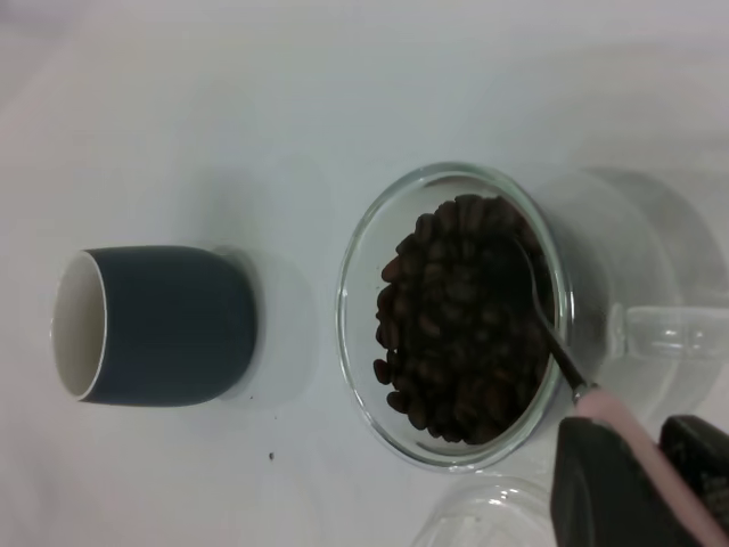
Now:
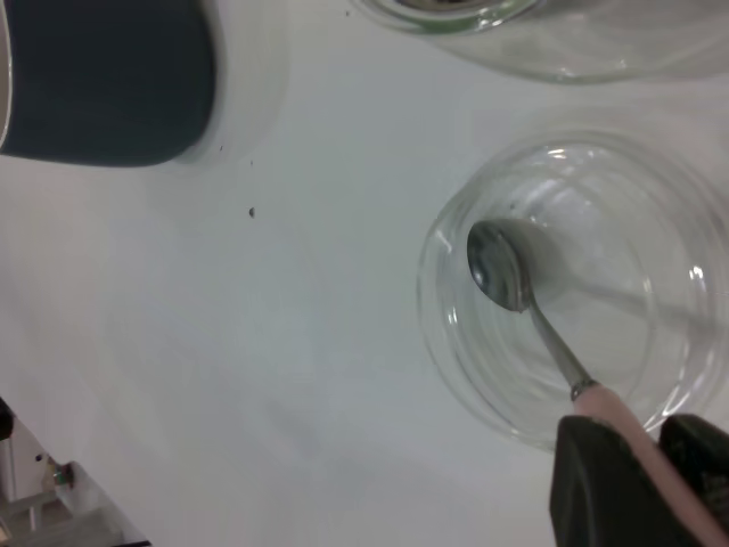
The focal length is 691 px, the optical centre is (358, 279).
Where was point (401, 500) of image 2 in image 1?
out of view
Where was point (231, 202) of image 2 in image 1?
[257, 441]
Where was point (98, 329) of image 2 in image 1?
[117, 514]
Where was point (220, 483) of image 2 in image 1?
out of view
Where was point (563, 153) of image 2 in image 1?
[518, 490]
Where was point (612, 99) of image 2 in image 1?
[551, 463]
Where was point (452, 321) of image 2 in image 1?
out of view
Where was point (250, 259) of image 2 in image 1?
[268, 493]
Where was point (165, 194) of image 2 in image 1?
[199, 416]
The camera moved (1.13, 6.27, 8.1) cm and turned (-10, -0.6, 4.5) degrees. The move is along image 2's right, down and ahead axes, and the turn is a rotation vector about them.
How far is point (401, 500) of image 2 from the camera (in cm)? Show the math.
In image 1: out of view, so can't triangulate
Estimated depth ≈ 26.3 cm
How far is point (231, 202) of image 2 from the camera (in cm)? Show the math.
In image 1: (257, 441)
Lens distortion: small
Without the rotation = (257, 441) rotated by (10, 0.6, -4.5) degrees = (275, 324)
Parallax in y = 324 − 202 = 122 px
Pixels from centre = 324 − 279 = 45 px
Depth = (focal length × move down − pixels from centre × move ahead) / parallax = (691 × 6.27 − 45 × 8.1) / 122 = (4332.57 − 364.5) / 122 = 3968.07 / 122 = 32.5 cm
